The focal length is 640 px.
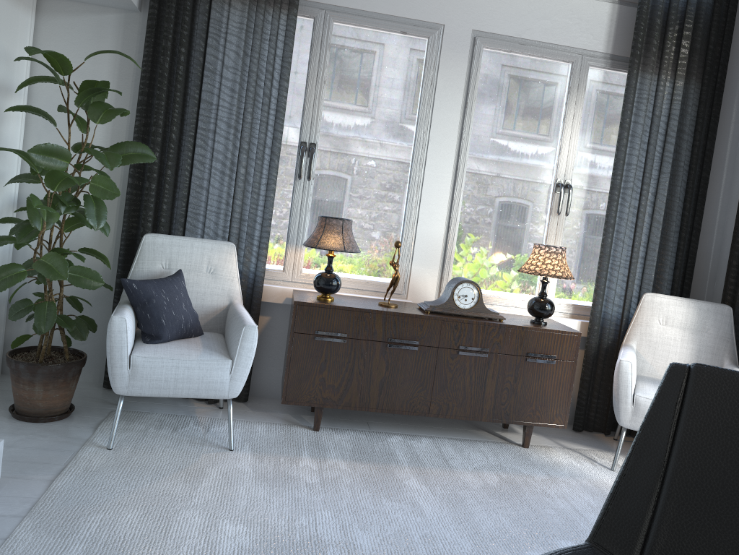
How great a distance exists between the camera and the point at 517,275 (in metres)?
3.58

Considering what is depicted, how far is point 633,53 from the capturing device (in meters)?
3.40

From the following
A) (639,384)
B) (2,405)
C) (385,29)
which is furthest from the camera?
(385,29)

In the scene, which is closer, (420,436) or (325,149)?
(420,436)

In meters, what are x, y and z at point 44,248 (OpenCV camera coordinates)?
(-1.64, -0.01, 3.22)

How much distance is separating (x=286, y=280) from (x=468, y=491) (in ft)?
4.67

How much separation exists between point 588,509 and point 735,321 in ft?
4.83

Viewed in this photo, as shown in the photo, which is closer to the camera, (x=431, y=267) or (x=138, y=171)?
(x=138, y=171)

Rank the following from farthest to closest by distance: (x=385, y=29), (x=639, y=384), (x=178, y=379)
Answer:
1. (x=385, y=29)
2. (x=639, y=384)
3. (x=178, y=379)

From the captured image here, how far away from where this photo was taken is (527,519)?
2.37 m

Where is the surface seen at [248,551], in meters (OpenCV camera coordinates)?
(-0.36, 0.89, 1.91)

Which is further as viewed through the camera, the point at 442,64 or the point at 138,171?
the point at 442,64

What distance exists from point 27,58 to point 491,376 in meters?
2.42

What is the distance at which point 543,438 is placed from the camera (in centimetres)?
336

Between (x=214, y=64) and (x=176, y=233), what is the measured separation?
2.80 feet

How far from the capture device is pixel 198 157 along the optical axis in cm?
316

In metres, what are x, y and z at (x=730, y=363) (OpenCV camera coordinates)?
(1.83, 0.57, 3.23)

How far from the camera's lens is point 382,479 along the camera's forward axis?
8.40 ft

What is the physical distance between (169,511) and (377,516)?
2.30ft

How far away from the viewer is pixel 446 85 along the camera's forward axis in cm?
342

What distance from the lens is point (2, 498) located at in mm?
2044

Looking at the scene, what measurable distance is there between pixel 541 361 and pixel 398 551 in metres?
1.36

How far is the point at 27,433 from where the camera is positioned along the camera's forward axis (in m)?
2.56
